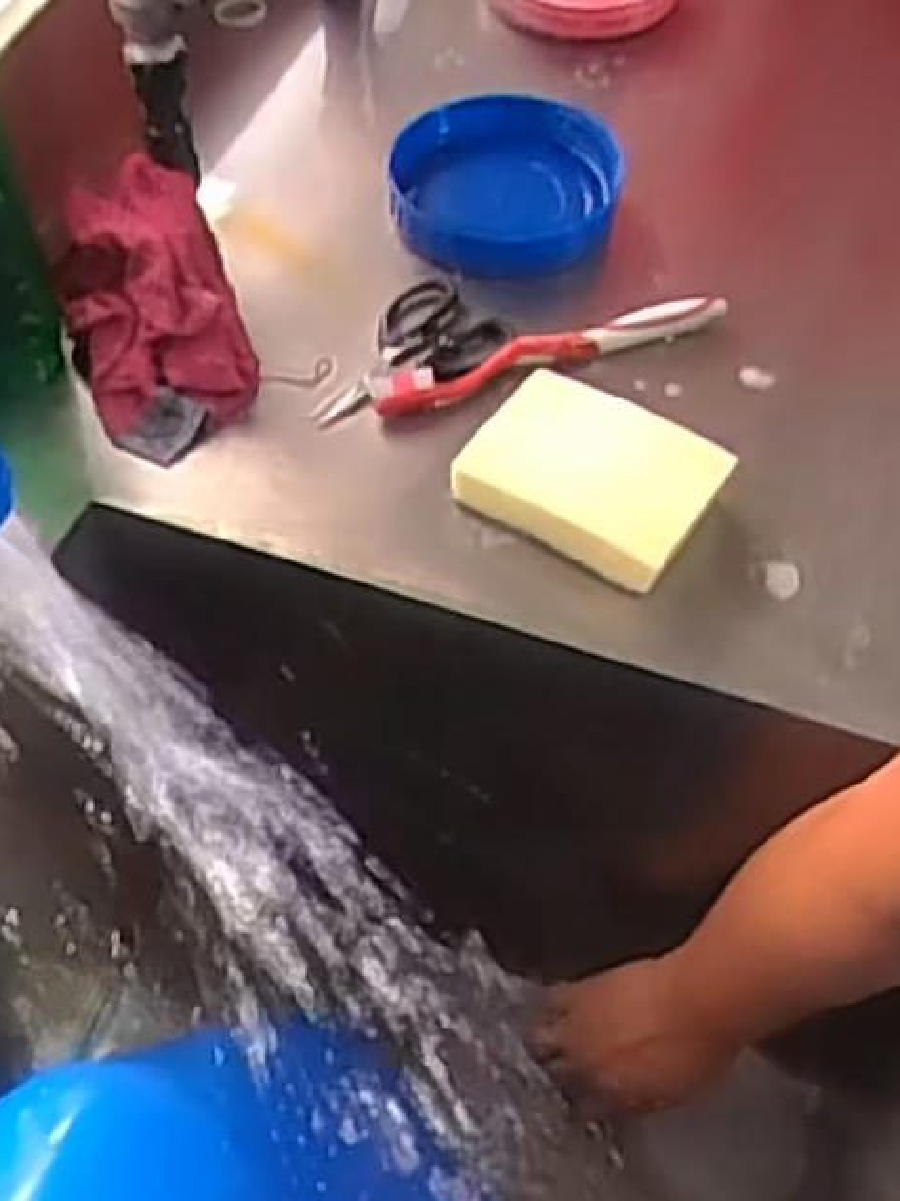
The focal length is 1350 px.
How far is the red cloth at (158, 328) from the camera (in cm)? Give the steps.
Edges: (83, 189), (178, 461)
Actual span ≈ 14.1 cm
Span in pixels = √((178 − 83)² + (461 − 189)²) = 288 px
Depth = focal length × actual span ÷ span in pixels = 1350 × 14.1 ÷ 288 = 66.1 cm
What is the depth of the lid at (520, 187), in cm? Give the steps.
Edges: (387, 179), (624, 179)
Actual span ≈ 12.7 cm
Span in pixels = 624 − 387 = 237 px
Depth = focal length × actual span ÷ span in pixels = 1350 × 12.7 ÷ 237 = 72.3 cm
